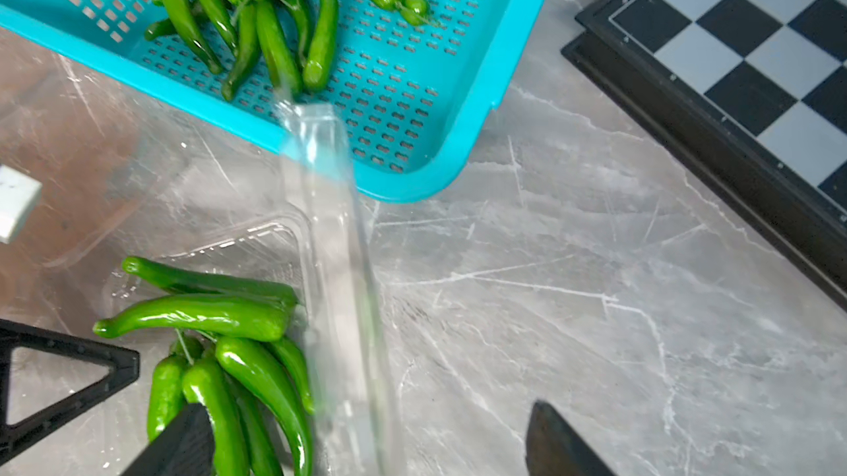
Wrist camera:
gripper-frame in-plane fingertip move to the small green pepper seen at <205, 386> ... 0.088m left, 0.113m down
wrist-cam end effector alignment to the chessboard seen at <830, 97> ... 0.266m right, 0.011m up
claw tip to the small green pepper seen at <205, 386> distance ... 0.176m
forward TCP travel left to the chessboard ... 0.188m
